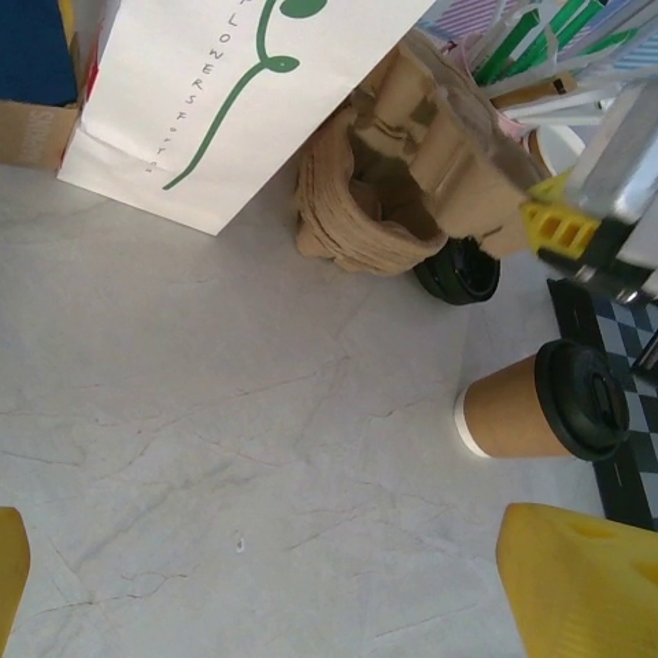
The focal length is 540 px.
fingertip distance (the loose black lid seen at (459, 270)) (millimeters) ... 416
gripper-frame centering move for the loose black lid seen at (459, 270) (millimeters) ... 174 to the right; 84 down
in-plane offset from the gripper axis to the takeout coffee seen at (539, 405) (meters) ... 0.196 to the right; 0.137 down
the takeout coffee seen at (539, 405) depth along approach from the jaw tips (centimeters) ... 24.3
